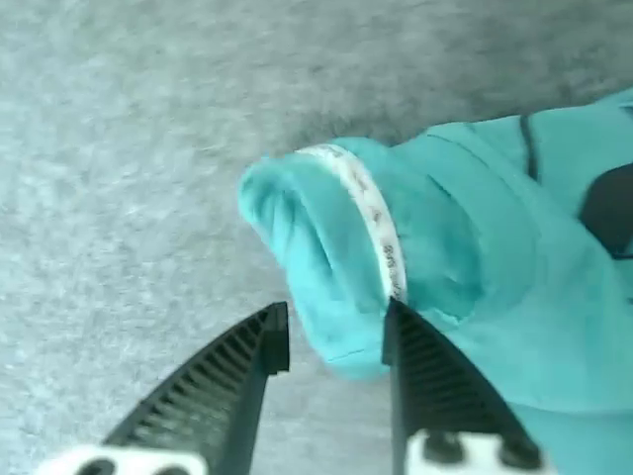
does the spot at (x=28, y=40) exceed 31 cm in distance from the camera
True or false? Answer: false
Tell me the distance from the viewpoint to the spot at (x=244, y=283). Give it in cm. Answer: 22 cm
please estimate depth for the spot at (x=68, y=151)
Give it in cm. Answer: 23 cm
